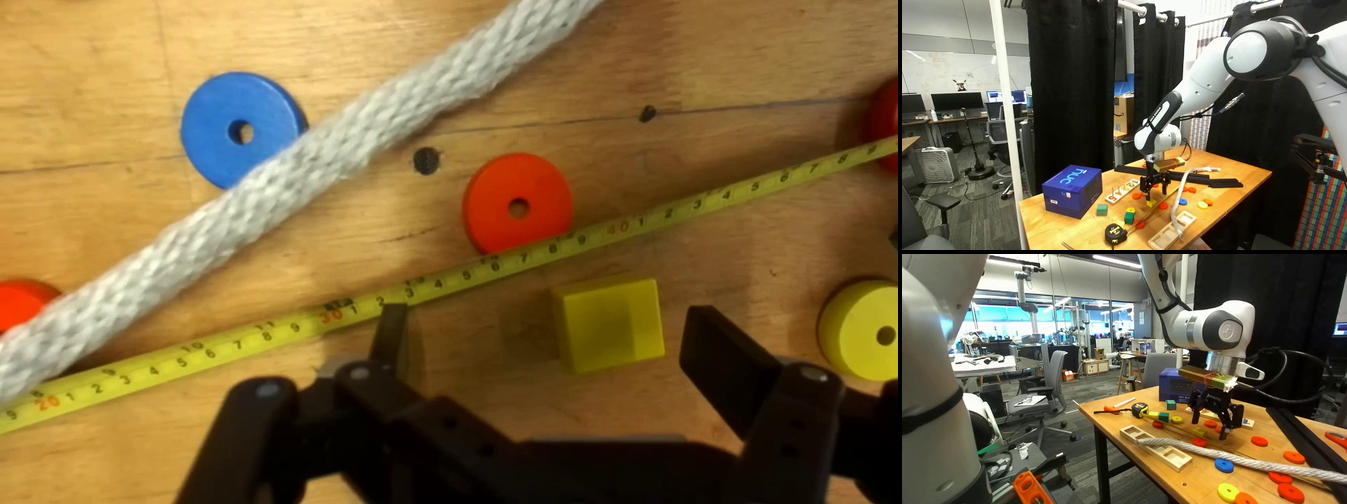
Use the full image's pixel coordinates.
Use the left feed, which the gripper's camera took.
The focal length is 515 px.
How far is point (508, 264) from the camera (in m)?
0.17
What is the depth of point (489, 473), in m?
0.08
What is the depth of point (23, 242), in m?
0.17
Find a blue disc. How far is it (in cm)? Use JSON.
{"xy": [219, 105], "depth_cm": 15.9}
